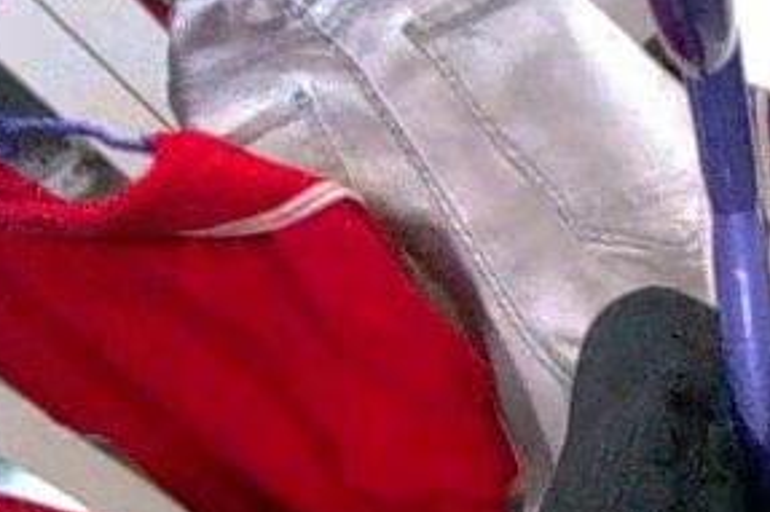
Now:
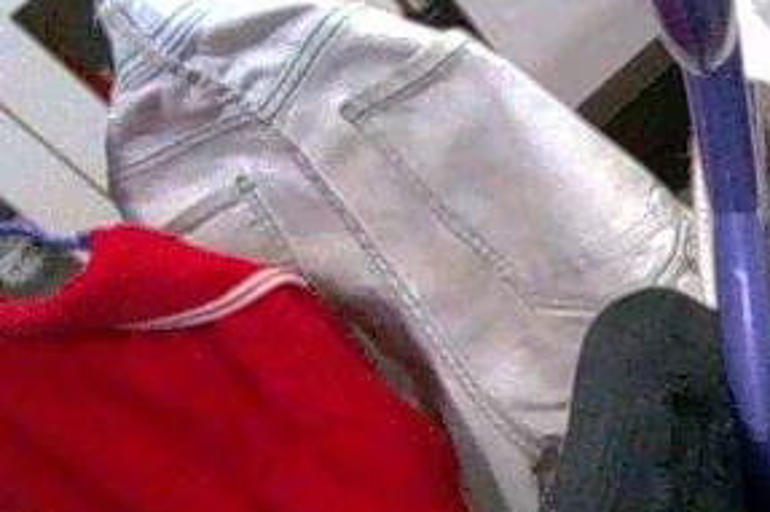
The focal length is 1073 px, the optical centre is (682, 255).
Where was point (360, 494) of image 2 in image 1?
[401, 416]
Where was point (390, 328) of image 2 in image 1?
[437, 253]
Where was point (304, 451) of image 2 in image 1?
[349, 369]
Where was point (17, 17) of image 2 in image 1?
out of view
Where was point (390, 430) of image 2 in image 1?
[434, 354]
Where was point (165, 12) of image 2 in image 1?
out of view
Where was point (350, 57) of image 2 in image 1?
out of view
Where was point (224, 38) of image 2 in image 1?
out of view
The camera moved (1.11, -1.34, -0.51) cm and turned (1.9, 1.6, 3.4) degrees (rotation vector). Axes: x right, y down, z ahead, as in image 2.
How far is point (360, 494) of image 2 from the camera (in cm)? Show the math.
Same point in image 1: (401, 416)
Lens distortion: small
Corrected for the turn = (401, 416) rotated by (-1.9, -1.6, -3.4) degrees = (378, 471)
Disparity in y = 471 - 494 = -23 px
Pixels from centre = 471 - 255 = 216 px
Depth = (focal length × move down - pixels from centre × move ahead) / disparity = (1073 × (-1.34) - 216 × (-0.51)) / (-23) = (-1437.82 - (-110.16)) / (-23) = -1327.66 / (-23) = 57.7 cm
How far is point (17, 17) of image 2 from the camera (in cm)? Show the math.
Same point in image 1: out of view, so can't triangulate
Depth ≈ 96.4 cm
